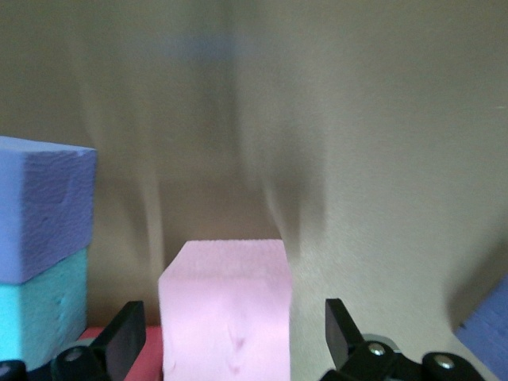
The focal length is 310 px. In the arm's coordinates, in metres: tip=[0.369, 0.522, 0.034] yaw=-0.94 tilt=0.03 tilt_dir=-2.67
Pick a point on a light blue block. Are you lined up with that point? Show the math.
Light blue block: pixel (44, 317)
Going straight down, the gripper lands at: (235, 303)
Gap right in the image ≈ -0.096 m
Gap up in the image ≈ -0.001 m
Image right, in the arm's axes = (cos(yaw), sin(yaw)) = (cos(-0.94), sin(-0.94)) = (0.590, -0.808)
Image up, in the arm's axes = (-sin(yaw), cos(yaw)) = (0.808, 0.590)
Move = gap right × image right + gap up × image up = -0.096 × (0.590, -0.808) + (-0.001) × (0.808, 0.590) = (-0.057, 0.077) m
Goal = tip + move = (0.369, 0.522) + (-0.057, 0.077) = (0.312, 0.599) m
Distance to move = √((-0.057)² + 0.077²) = 0.096 m
Lined up (within 0.02 m)? 0.096 ≥ 0.02, so no
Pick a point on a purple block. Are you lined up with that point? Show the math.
Purple block: pixel (44, 207)
Going straight down, the gripper lands at: (235, 303)
Gap right in the image ≈ -0.088 m
Gap up in the image ≈ 0.056 m
Image right, in the arm's axes = (cos(yaw), sin(yaw)) = (cos(-0.94), sin(-0.94)) = (0.590, -0.808)
Image up, in the arm's axes = (-sin(yaw), cos(yaw)) = (0.808, 0.590)
Move = gap right × image right + gap up × image up = -0.088 × (0.590, -0.808) + 0.056 × (0.808, 0.590) = (-0.007, 0.104) m
Goal = tip + move = (0.369, 0.522) + (-0.007, 0.104) = (0.362, 0.626) m
Distance to move = √((-0.007)² + 0.104²) = 0.104 m
Lined up (within 0.02 m)? 0.104 ≥ 0.02, so no
